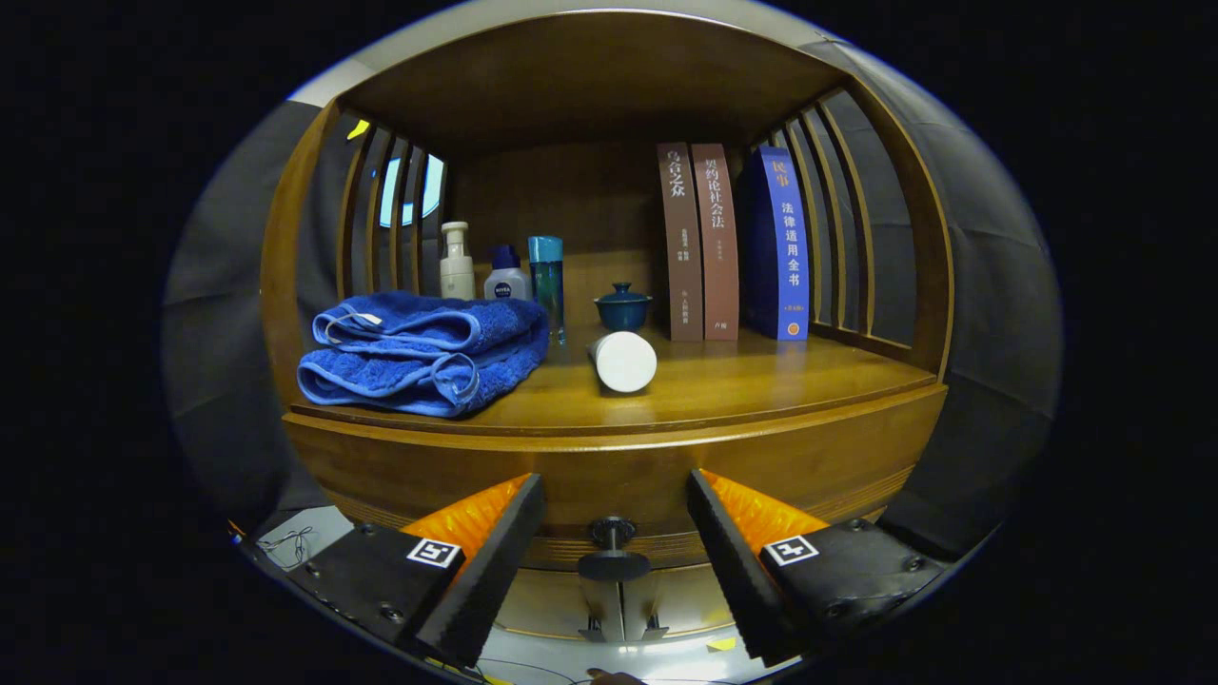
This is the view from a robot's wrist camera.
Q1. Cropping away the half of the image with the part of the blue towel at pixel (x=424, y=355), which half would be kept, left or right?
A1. Right

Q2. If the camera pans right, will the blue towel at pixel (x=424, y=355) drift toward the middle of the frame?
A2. No

